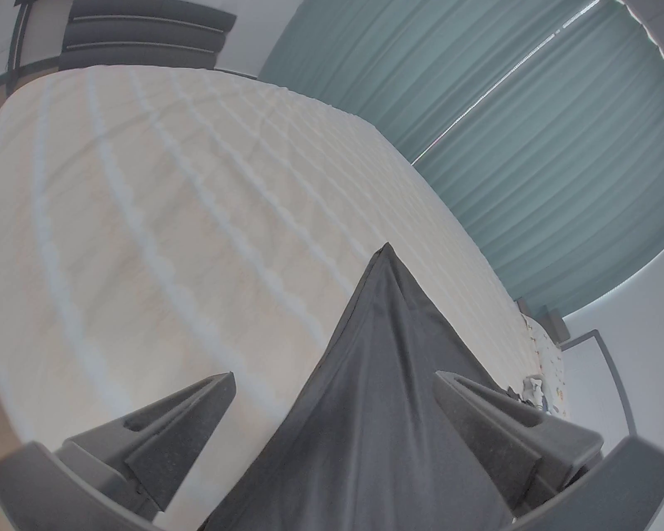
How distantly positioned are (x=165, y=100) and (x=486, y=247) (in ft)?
5.80

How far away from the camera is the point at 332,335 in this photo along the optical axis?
0.20 metres

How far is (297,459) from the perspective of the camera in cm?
11.4

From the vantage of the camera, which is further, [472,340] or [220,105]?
[472,340]

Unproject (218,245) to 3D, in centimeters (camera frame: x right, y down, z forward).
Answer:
(-10.1, -1.8, 17.8)

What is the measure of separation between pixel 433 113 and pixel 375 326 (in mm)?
1538

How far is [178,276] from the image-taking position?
14.4cm

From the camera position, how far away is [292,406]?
0.14m

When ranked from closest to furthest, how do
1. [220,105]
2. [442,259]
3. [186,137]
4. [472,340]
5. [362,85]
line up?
[186,137] < [220,105] < [472,340] < [442,259] < [362,85]

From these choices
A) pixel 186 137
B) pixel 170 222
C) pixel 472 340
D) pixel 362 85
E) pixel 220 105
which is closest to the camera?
pixel 170 222

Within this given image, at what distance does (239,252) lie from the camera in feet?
0.62

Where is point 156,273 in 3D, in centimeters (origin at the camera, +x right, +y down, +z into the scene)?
(-13.0, 0.5, 13.3)

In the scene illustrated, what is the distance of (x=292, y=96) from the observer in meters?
0.56

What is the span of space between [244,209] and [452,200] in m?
1.51

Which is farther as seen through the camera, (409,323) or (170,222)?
(409,323)

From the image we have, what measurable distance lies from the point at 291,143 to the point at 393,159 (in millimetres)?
643

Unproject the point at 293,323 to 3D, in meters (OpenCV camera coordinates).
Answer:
(-0.034, 0.050, 0.184)

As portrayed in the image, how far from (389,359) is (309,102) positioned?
788mm

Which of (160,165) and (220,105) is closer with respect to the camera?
(160,165)

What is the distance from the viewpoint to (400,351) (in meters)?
0.23

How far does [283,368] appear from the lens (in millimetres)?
156

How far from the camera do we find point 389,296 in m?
0.27

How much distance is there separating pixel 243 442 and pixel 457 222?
1243mm
